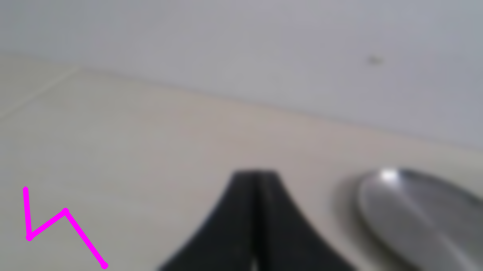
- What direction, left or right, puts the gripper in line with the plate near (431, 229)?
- right
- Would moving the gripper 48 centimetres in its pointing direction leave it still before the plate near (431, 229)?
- no
